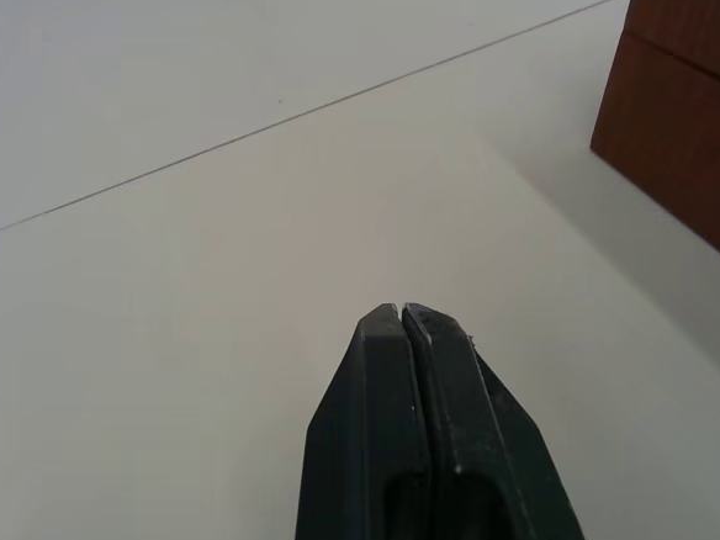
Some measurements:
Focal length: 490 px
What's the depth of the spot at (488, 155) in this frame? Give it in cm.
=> ~22.3 centimeters
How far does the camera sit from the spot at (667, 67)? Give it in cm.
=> ~16.7 centimeters
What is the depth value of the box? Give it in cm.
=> ~16.6 centimeters
